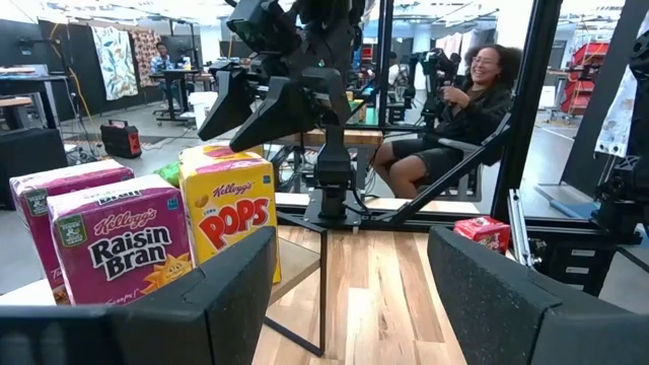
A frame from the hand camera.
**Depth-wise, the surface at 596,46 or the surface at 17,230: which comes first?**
the surface at 17,230

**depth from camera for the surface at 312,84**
~0.30 metres

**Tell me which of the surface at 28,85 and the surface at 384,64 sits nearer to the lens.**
the surface at 384,64

